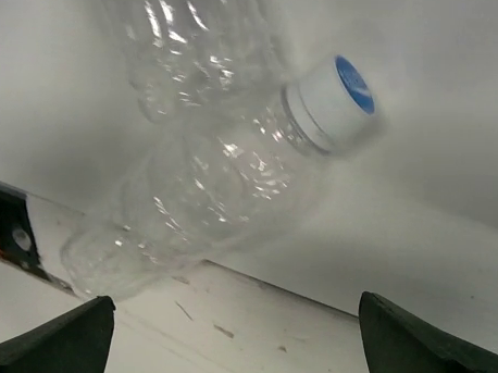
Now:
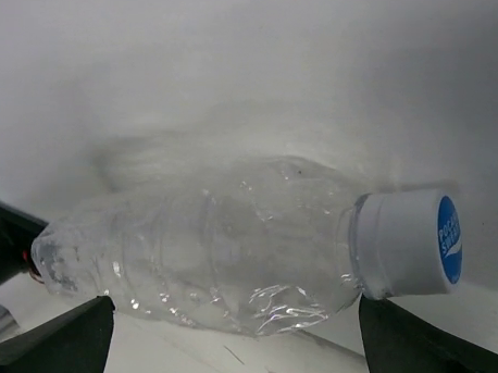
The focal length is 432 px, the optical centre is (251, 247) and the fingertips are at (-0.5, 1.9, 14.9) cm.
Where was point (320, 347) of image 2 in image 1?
[261, 290]
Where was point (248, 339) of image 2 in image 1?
[199, 291]
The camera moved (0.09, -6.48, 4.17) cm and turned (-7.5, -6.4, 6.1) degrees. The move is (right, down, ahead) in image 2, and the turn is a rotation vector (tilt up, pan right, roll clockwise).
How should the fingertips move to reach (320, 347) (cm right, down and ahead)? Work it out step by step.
In image 1: (261, 290)
Lens distortion: small
Corrected for the turn = (261, 290) rotated by (7.5, 6.4, -6.1) degrees = (311, 230)
Shift in y = 230 - 347 = -117 px
Pixels from centre = 230 - 247 = -17 px
Depth = (focal length * move down - pixels from centre * move ahead) / shift = (432 * (-6.48) - (-17) * 4.17) / (-117) = (-2799.36 - (-70.89)) / (-117) = -2728.47 / (-117) = 23.3 cm
Right of the camera = (x - centre x) * depth / focal length = (320 - 251) * 23.3 / 432 = 3.7 cm
Down from the camera = (y - centre y) * depth / focal length = (347 - 247) * 23.3 / 432 = 5.4 cm
From the fingertips = (right, down, depth) - fingertips = (3.7, 5.4, 23.3) - (-0.5, 1.9, 14.9) = (4.2, 3.5, 8.4) cm
Between the fingers? no
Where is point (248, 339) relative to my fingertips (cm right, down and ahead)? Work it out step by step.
In image 1: (199, 291)
Lens distortion: small
Corrected for the turn = (199, 291) rotated by (7.5, 6.4, -6.1) degrees = (250, 237)
Shift in y = 237 - 339 = -102 px
Pixels from centre = 237 - 247 = -10 px
Depth = (focal length * move down - pixels from centre * move ahead) / shift = (432 * (-6.48) - (-10) * 4.17) / (-102) = (-2799.36 - (-41.7)) / (-102) = -2757.66 / (-102) = 27.0 cm
Right of the camera = (x - centre x) * depth / focal length = (248 - 251) * 27.0 / 432 = -0.2 cm
Down from the camera = (y - centre y) * depth / focal length = (339 - 247) * 27.0 / 432 = 5.8 cm
From the fingertips = (right, down, depth) - fingertips = (-0.2, 5.8, 27.0) - (-0.5, 1.9, 14.9) = (0.3, 3.9, 12.1) cm
Between the fingers? no
